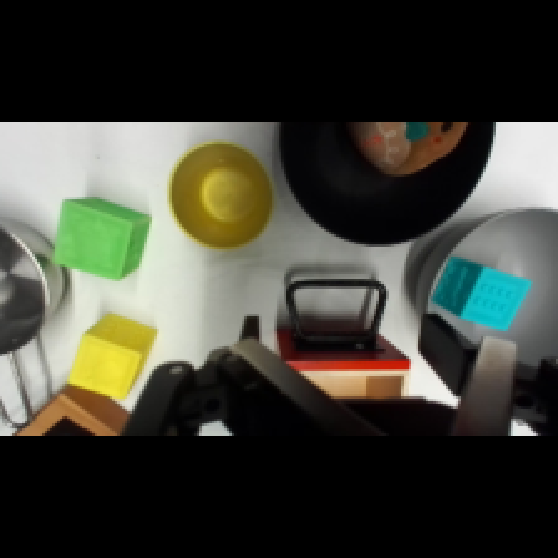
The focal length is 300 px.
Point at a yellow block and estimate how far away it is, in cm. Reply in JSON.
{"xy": [110, 354], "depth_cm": 29.0}
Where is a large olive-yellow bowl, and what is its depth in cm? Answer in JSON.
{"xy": [220, 195], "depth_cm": 30.5}
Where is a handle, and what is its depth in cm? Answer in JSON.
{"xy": [13, 357], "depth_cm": 30.1}
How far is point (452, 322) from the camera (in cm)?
36.3
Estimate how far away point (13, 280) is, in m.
0.315
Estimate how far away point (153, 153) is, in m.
0.295
